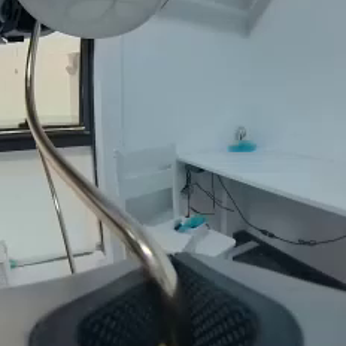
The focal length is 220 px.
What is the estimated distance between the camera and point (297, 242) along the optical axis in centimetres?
124.0

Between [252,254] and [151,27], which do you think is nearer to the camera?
[151,27]

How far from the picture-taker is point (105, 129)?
1077 mm

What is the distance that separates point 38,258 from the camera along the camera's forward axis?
134.4 cm

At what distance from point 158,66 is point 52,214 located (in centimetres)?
111.9

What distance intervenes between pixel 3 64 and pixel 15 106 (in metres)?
0.294

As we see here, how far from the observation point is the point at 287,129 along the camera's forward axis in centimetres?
126.7

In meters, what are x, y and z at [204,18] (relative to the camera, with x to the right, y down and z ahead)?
(0.207, -0.973, 1.225)

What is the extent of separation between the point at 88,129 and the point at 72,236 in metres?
0.718

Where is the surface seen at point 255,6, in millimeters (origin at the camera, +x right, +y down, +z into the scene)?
(578, -1133, 1255)

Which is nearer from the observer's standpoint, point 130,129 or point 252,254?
point 130,129

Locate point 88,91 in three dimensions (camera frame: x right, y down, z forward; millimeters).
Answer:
(-542, -514, 1328)

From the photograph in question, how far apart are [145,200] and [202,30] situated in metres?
1.094

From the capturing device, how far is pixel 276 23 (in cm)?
115.9

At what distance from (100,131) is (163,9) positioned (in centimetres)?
79.6

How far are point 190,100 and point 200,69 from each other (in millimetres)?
214

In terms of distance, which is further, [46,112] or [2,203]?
[46,112]

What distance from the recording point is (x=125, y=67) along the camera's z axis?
1081mm

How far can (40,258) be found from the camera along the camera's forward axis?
1.352 metres

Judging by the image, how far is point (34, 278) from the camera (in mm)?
1198

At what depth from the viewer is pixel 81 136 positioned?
1.289m
